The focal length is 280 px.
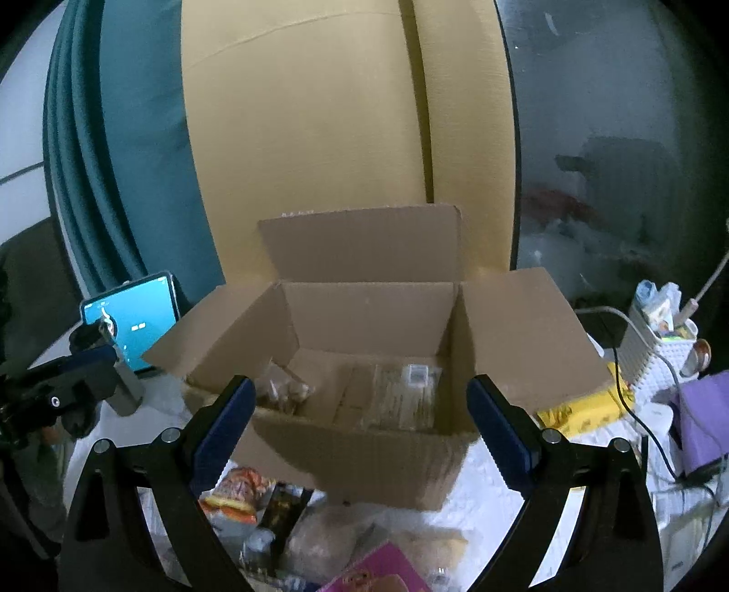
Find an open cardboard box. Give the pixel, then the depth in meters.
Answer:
(365,456), 0.183 meters

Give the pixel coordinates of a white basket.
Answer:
(657,364)

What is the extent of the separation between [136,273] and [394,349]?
1.749 ft

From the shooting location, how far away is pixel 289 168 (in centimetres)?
31.1

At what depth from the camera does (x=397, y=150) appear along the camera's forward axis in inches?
11.35

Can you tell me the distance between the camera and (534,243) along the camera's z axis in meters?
0.504

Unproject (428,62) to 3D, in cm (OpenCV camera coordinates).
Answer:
(6.6, -22.8, 19.6)

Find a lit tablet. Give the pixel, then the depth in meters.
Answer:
(132, 319), 0.404 meters

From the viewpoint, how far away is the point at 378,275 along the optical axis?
0.375 meters

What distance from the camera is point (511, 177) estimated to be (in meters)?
0.243

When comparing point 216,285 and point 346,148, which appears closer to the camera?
point 346,148

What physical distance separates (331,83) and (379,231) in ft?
0.623

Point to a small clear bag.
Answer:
(283, 392)

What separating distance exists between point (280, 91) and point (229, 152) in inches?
4.19

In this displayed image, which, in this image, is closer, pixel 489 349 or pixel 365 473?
pixel 365 473

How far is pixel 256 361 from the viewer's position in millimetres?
355

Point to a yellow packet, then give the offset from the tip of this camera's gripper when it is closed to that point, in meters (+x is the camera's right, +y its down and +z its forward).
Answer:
(588,405), offset (0.242, 0.079, 0.080)

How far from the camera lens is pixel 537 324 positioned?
22.6 centimetres

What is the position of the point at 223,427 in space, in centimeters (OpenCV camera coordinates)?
(-4.5, 4.3, 7.8)

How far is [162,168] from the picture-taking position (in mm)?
348

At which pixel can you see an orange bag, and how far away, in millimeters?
(237,494), 197 millimeters

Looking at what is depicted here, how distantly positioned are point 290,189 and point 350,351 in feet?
0.857

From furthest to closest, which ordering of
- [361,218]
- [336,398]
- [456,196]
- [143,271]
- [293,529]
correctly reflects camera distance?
[143,271] > [336,398] > [361,218] > [456,196] > [293,529]
